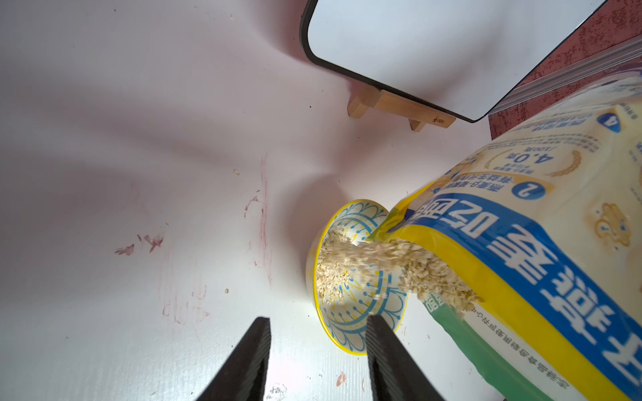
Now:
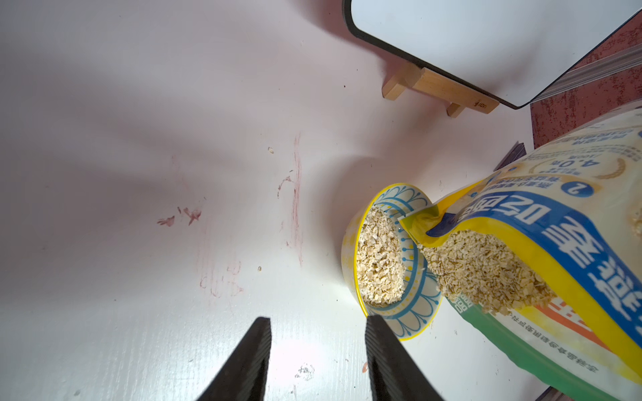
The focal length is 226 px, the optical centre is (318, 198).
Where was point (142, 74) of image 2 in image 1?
[98, 103]
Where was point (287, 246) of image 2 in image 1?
[255, 266]
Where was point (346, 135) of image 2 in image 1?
[313, 153]
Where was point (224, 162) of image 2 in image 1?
[187, 187]
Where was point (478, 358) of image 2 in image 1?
[451, 359]
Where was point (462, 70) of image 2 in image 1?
[418, 91]
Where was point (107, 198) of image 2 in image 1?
[59, 231]
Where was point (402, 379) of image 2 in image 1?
on the gripper
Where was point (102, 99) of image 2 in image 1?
[53, 130]
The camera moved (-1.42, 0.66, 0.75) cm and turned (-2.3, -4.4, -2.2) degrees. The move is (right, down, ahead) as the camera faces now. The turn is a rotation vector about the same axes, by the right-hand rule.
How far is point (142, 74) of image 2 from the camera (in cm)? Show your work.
Match in image 1: (98, 103)
Lens distortion: small, but non-square pixels can throw off triangulation
Estimated depth: about 14.7 cm
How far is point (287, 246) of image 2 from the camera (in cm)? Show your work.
Match in image 1: (255, 266)
Lens distortion: small
Without the rotation = (255, 266) rotated by (2.3, 4.4, 2.2) degrees = (272, 253)
Shift in x = 272 - 287 = -15 px
Pixels from centre = 272 - 318 = -46 px
Depth = (focal length * move right - pixels from centre * move ahead) / shift = (226 * (-1.42) - (-46) * 0.75) / (-15) = (-320.92 - (-34.5)) / (-15) = -286.42 / (-15) = 19.1 cm
